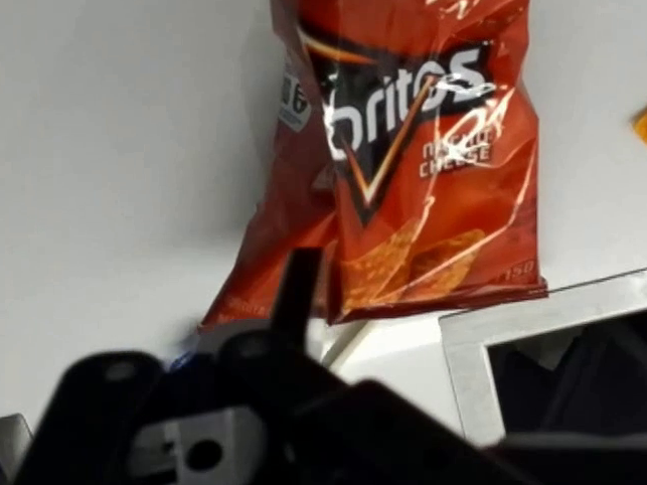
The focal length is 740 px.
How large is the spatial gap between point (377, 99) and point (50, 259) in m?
0.168

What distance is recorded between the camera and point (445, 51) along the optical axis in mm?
216

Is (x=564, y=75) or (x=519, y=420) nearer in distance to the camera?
(x=564, y=75)

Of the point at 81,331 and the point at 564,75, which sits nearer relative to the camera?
the point at 564,75

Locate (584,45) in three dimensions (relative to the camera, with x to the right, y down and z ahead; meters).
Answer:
(0.099, -0.075, 0.270)

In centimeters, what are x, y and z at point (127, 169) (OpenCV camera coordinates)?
(-7.7, -2.9, 29.6)

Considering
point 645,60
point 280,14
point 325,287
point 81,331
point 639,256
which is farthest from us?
point 81,331

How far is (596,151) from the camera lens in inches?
11.17

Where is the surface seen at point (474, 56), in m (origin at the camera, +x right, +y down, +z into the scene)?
(0.046, -0.057, 0.221)

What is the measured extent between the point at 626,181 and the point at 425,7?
0.130 m

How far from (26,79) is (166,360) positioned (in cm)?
12.6

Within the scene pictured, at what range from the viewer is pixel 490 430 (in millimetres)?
325

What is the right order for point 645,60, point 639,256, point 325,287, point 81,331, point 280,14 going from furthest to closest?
point 81,331, point 639,256, point 645,60, point 325,287, point 280,14

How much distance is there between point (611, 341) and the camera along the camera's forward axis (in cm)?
31.1

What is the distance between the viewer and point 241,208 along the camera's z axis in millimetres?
299

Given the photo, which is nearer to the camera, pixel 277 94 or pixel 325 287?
pixel 325 287

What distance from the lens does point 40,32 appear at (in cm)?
28.1

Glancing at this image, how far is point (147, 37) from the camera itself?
28.0 cm

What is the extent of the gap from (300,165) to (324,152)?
2.4 centimetres

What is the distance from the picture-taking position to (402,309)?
25.8 cm

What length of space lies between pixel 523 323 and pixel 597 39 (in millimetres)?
119

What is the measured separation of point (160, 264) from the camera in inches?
12.15

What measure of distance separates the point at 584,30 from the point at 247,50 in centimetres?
12.8
